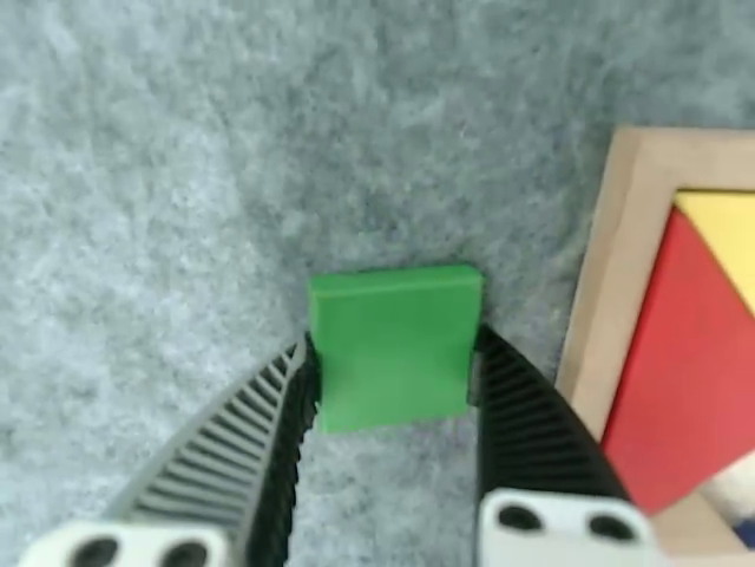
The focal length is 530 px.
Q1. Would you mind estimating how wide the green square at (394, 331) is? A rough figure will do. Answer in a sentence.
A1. The real-world width of the green square at (394, 331) is close to 34 millimeters.

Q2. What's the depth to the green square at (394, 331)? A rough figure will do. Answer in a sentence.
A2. The green square at (394, 331) has a depth from the camera of 112 millimeters.

